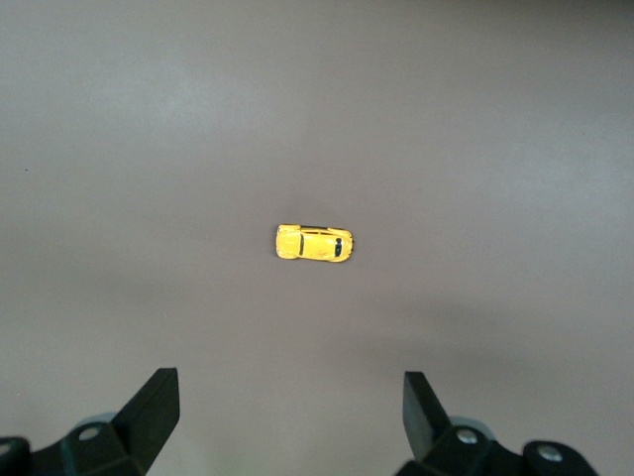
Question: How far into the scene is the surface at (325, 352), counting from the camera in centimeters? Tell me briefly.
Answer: About 57.8 centimetres.

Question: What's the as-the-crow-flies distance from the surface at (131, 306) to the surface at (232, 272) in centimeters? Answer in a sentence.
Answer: My estimate is 16.4 centimetres.

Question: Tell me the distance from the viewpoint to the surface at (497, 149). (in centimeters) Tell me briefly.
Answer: 52.7 centimetres from the camera.

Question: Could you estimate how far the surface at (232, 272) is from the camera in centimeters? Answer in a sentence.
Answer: I'd estimate 56.2 centimetres.

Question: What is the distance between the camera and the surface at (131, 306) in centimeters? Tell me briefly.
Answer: About 57.1 centimetres from the camera.

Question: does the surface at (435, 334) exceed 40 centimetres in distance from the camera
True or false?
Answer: True

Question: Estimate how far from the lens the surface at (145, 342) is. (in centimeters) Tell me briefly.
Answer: About 58.0 centimetres from the camera.

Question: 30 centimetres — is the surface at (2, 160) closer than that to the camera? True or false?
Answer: False

